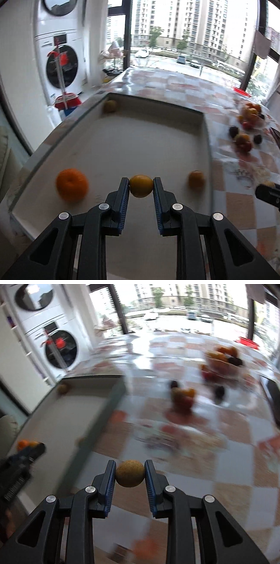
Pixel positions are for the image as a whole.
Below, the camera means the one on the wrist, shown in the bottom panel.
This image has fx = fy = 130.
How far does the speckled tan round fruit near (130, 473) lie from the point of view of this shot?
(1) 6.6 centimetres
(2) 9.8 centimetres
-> 2
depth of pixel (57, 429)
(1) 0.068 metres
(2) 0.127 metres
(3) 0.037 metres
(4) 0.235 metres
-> 4
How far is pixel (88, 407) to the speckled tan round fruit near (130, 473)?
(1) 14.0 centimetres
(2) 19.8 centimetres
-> 2
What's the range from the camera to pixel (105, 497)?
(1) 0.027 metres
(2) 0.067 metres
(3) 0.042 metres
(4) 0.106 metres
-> 2
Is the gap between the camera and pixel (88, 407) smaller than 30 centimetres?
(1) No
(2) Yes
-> 2
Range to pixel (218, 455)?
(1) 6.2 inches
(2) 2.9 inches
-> 1
